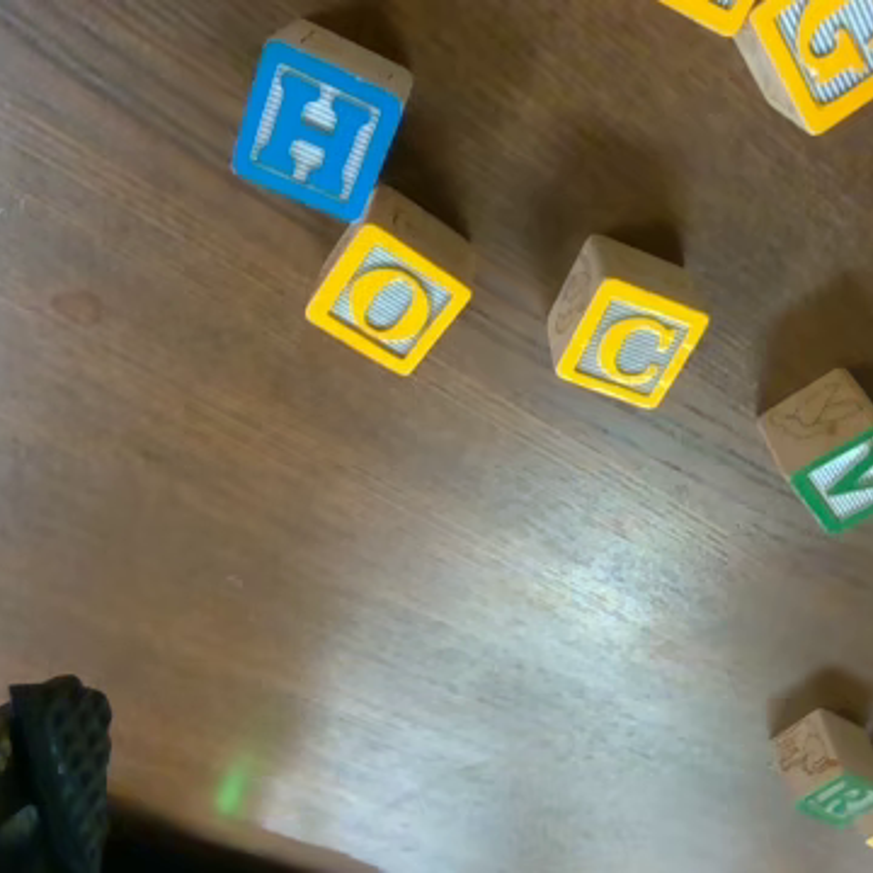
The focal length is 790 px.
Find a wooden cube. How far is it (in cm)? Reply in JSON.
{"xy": [837, 449], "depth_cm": 21.7}
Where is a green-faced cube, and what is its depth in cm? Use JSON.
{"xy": [825, 762], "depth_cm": 31.9}
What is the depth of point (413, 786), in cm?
36.4
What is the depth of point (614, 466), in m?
0.26
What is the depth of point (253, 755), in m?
0.35
